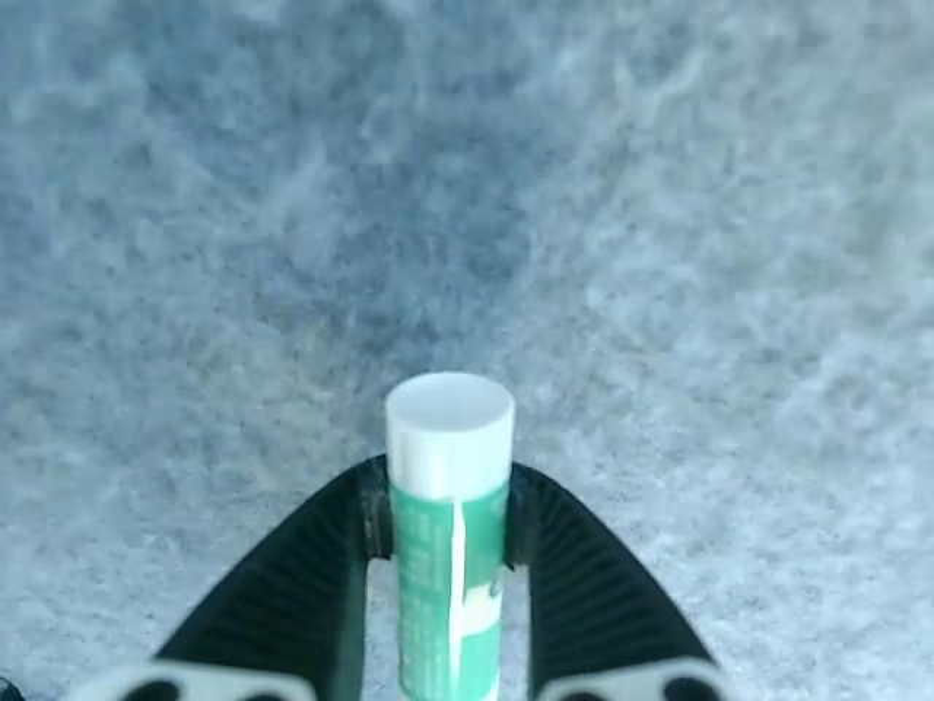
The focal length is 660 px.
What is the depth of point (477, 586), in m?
0.11
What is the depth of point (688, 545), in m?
0.16
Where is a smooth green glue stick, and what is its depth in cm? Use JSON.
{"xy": [448, 419], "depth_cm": 10.3}
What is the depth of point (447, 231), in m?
0.11
